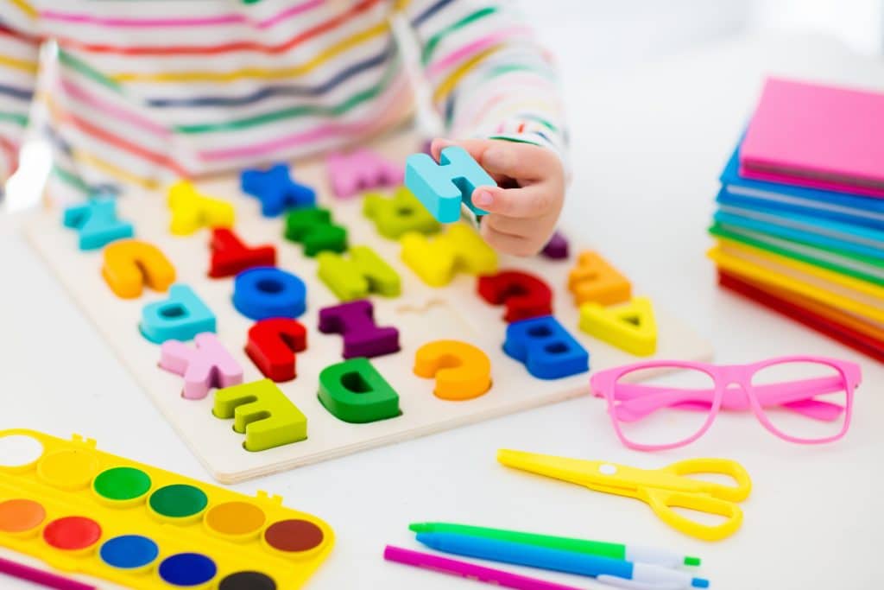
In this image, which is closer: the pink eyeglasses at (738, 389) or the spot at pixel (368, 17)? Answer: The pink eyeglasses at (738, 389) is nearer the lens.
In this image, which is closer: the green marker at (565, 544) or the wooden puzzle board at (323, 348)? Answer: The green marker is nearer the lens.
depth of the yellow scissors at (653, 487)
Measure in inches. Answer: The yellow scissors at (653, 487) sits about 33.9 inches away.
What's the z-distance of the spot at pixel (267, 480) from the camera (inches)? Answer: Estimated at 33.9 inches.
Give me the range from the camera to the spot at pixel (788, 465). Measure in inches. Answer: About 34.9 inches.
